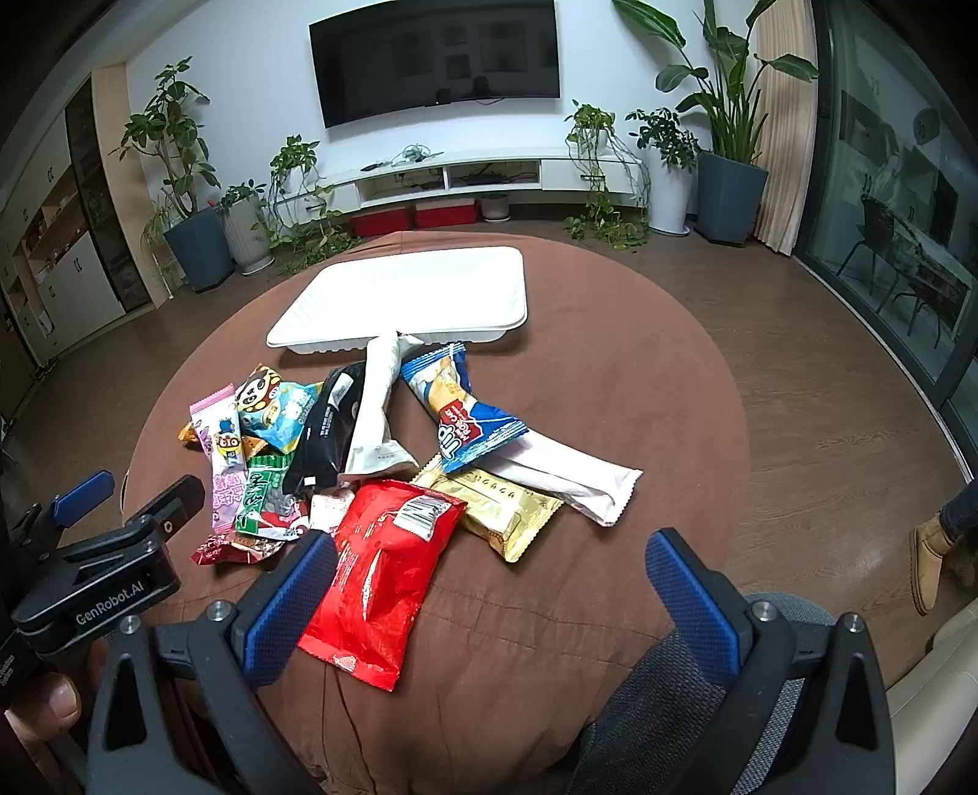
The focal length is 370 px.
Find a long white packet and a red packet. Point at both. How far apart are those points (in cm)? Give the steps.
Long white packet: at (568, 473), depth: about 22.6 cm
Red packet: at (382, 580), depth: about 17.7 cm
Difference across the image: about 11.6 cm
Depth difference = 22.6 - 17.7 = 4.9 cm
Total distance = sqrt(difference across the image^2 + depth difference^2) = sqrt(11.6^2 + 4.9^2) = 12.6 cm
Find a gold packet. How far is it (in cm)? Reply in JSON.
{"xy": [508, 513], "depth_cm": 21.6}
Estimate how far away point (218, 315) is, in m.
1.614
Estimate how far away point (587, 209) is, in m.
1.956
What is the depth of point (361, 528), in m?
0.197
